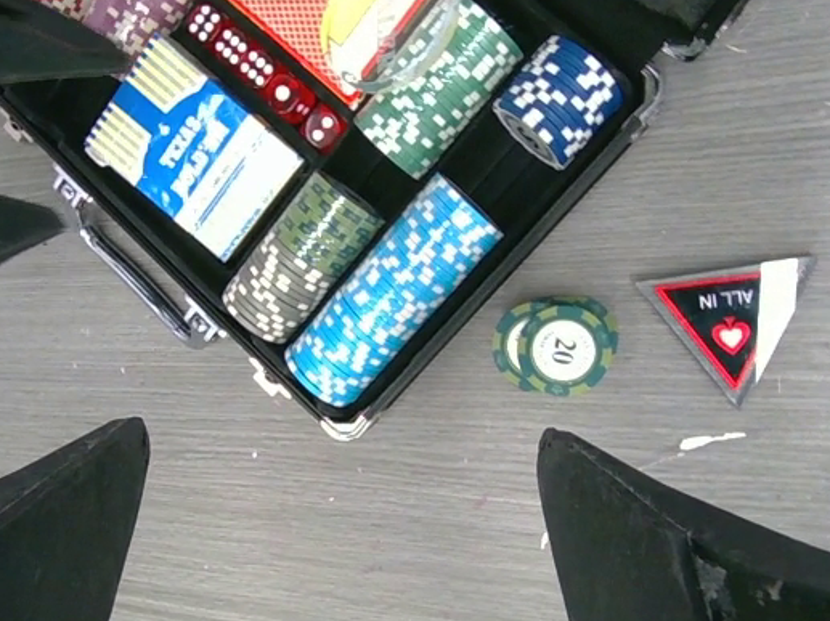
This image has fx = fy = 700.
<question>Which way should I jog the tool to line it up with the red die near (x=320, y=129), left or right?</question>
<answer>Pretty sure it's left.</answer>
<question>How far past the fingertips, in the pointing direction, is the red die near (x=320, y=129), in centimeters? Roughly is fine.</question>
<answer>21 cm more.</answer>
